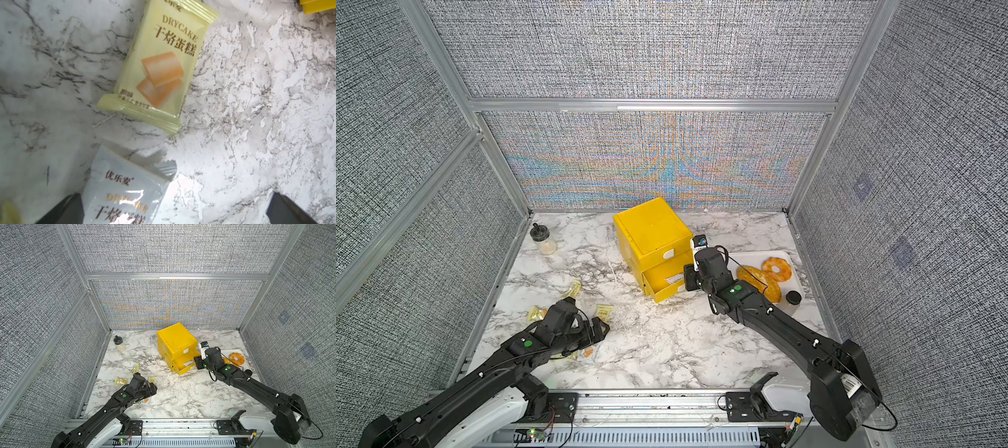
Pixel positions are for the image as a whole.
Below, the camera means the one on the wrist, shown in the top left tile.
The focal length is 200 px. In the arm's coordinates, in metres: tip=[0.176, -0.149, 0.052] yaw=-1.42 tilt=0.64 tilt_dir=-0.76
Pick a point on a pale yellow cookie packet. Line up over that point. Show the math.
Pale yellow cookie packet: at (156, 52)
Where the gripper would land: (148, 177)
Gap right in the image ≈ 0.006 m
Gap up in the image ≈ 0.070 m
Image right, in the arm's axes = (cos(yaw), sin(yaw)) = (cos(-1.42), sin(-1.42)) = (0.150, -0.989)
Image up, in the arm's axes = (-sin(yaw), cos(yaw)) = (0.989, 0.150)
Move = gap right · image right + gap up · image up = 0.006 · (0.150, -0.989) + 0.070 · (0.989, 0.150) = (0.070, 0.005) m
Goal = tip + move = (0.176, -0.149) + (0.070, 0.005) = (0.246, -0.144) m
Length of the move = √(0.070² + 0.005²) = 0.070 m
Lined up before the move (within 0.02 m)? 0.070 ≥ 0.02, so no
